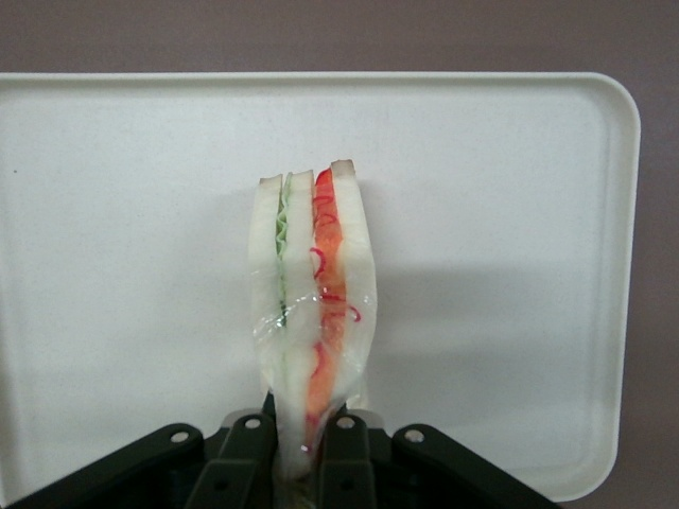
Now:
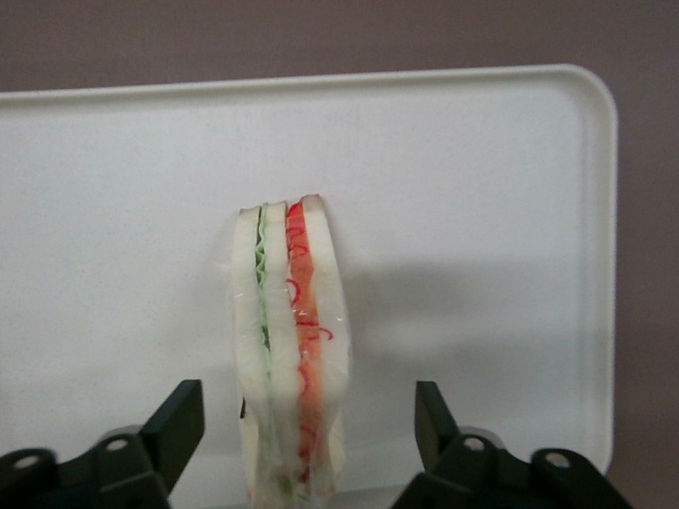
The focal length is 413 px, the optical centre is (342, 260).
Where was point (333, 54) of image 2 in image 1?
[367, 51]
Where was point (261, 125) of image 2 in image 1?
[292, 117]
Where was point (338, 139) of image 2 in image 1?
[367, 134]
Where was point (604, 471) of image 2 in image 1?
[607, 473]
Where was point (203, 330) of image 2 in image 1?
[224, 315]
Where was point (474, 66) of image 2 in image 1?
[503, 69]
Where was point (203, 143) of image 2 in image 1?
[235, 132]
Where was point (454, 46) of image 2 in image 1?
[485, 49]
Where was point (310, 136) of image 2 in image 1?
[339, 130]
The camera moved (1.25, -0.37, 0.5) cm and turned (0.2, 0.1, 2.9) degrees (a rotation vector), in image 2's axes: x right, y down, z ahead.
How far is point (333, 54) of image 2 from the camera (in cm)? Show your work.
Same point in image 1: (367, 51)
Lens distortion: small
Without the rotation = (367, 51) rotated by (-0.2, -0.1, -2.9) degrees = (356, 52)
Disparity in x = 356 − 333 = 23 px
Pixels from centre = 356 − 342 = 14 px
Depth = (focal length × move right − pixels from centre × move ahead) / disparity = (413 × 1.25 − 14 × 0.5) / 23 = (516.25 − 7) / 23 = 509.25 / 23 = 22.1 cm
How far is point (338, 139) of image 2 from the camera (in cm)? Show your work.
Same point in image 1: (367, 134)
Lens distortion: small
Without the rotation = (367, 134) rotated by (-0.2, -0.1, -2.9) degrees = (360, 135)
Disparity in x = 360 − 338 = 22 px
Pixels from centre = 360 − 342 = 18 px
Depth = (focal length × move right − pixels from centre × move ahead) / disparity = (413 × 1.25 − 18 × 0.5) / 22 = (516.25 − 9) / 22 = 507.25 / 22 = 23.1 cm
